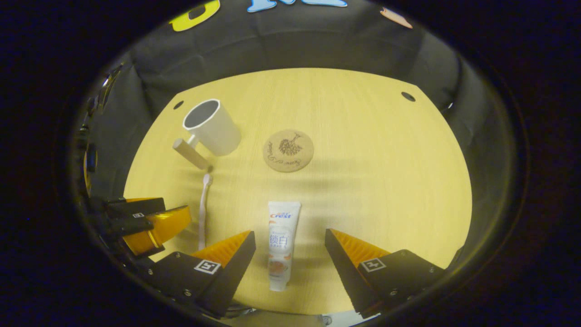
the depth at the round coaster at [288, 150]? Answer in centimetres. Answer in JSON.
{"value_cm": 28.2}
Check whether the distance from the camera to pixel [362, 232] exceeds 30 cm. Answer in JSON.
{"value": false}
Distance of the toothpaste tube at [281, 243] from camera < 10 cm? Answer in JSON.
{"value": false}
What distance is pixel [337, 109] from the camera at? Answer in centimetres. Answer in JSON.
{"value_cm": 31.1}
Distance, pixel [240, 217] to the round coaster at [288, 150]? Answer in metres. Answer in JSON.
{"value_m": 0.165}
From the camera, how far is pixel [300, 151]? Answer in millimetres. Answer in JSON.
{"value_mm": 275}
